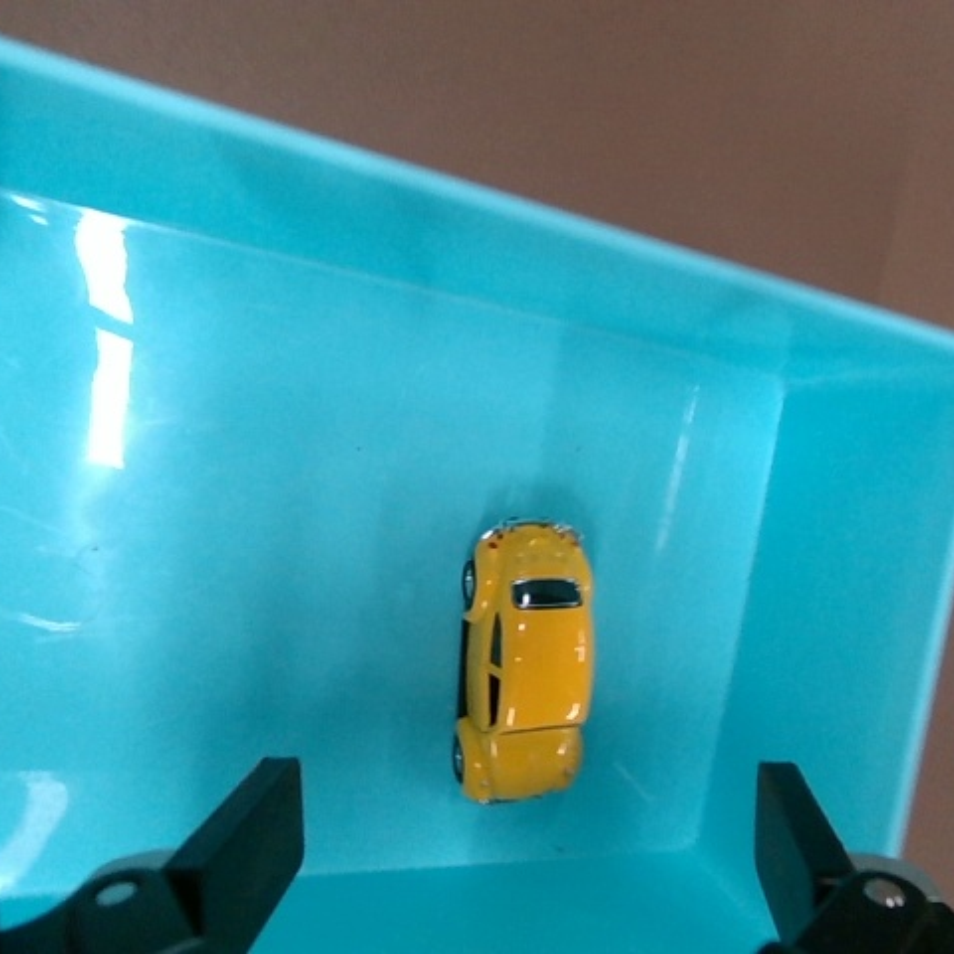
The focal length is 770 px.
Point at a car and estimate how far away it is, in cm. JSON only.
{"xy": [527, 640], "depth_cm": 24.4}
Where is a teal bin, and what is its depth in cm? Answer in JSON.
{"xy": [259, 362], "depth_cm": 23.8}
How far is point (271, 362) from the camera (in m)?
0.239
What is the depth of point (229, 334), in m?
0.234
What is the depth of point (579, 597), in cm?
25.1
